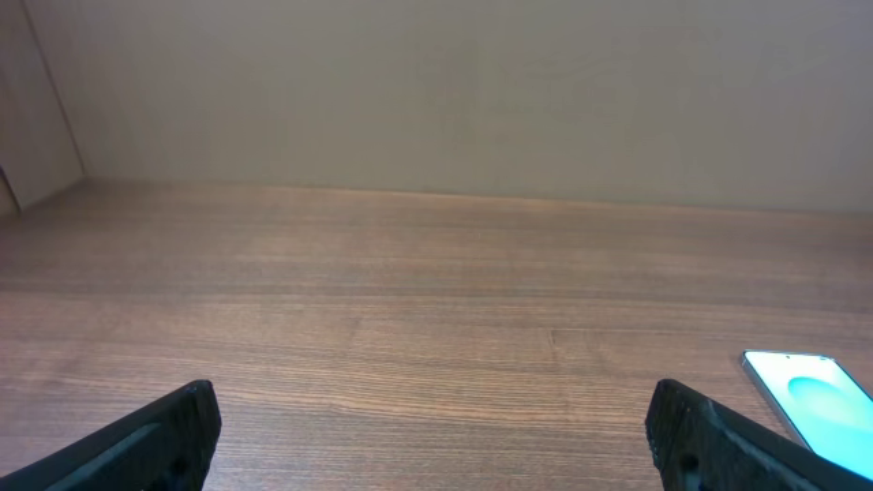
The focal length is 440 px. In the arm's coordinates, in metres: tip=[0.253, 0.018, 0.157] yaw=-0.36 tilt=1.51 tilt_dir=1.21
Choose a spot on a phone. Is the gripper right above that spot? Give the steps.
Phone: at (820, 401)
Going straight down, the gripper lands: below the picture
Error right in the picture ≈ 0.278 m
Error up in the picture ≈ 0.150 m
Picture right, in the arm's axes = (cos(yaw), sin(yaw)) = (cos(-0.36), sin(-0.36)) = (0.936, -0.352)
Picture up, in the arm's axes = (-sin(yaw), cos(yaw)) = (0.352, 0.936)
Move = error right * picture right + error up * picture up = 0.278 * (0.936, -0.352) + 0.150 * (0.352, 0.936) = (0.313, 0.043) m
Target = tip + move = (0.253, 0.018) + (0.313, 0.043) = (0.566, 0.061) m
Length of the move = sqrt(0.313^2 + 0.043^2) = 0.316 m
Lined up (within 0.02 m)? 0.316 >= 0.02, so no
